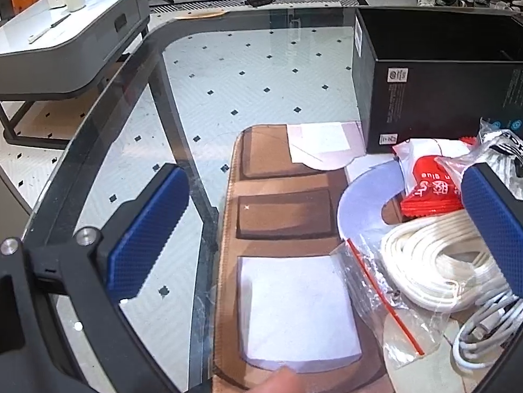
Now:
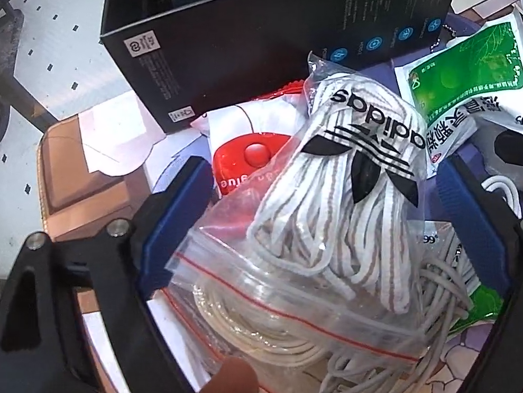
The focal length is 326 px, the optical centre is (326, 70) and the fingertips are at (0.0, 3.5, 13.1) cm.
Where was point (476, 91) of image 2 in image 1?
out of view
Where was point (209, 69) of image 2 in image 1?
[422, 110]
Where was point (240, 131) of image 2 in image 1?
[434, 153]
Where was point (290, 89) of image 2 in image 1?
[464, 140]
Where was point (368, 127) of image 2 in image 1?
[521, 152]
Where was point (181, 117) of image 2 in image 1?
[386, 142]
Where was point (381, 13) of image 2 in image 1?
out of view
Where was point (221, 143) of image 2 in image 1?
[422, 156]
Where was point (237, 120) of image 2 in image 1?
[432, 146]
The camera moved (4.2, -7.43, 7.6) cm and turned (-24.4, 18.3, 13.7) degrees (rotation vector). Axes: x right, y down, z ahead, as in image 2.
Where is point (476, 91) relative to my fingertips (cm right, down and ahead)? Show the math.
Same point in image 1: out of view, so can't triangulate
Depth by eye ≈ 14.4 cm
Right of the camera ≈ 7.2 cm
Down from the camera ≈ 1.0 cm
From the fingertips = (right, down, depth) − fingertips = (7.2, 1.0, 14.4) − (0.0, 3.5, 13.1) = (7.2, -2.5, 1.3) cm
Would the fingertips close on that exact spot? no
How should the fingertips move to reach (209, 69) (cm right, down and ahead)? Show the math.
Same point in image 1: (422, 110)
Lens distortion: small
With the camera's turn undone = (422, 110) rotated by (24.4, -18.3, -13.7) degrees = (306, -43)
Disparity in y = -43 − 69 = -112 px
Pixels from centre = -43 − 70 = -113 px
Depth = (focal length × move down − pixels from centre × move ahead) ÷ disparity = (326 × (-7.43) − (-113) × 7.6) ÷ (-112) = (-2422.18 − (-858.8)) ÷ (-112) = -1563.38 ÷ (-112) = 14.0 cm
Right of the camera ≈ -5.2 cm
Down from the camera ≈ 0.0 cm
From the fingertips = (right, down, depth) − fingertips = (-5.2, 0.0, 14.0) − (0.0, 3.5, 13.1) = (-5.2, -3.5, 0.9) cm
Would the fingertips close on that exact spot? no
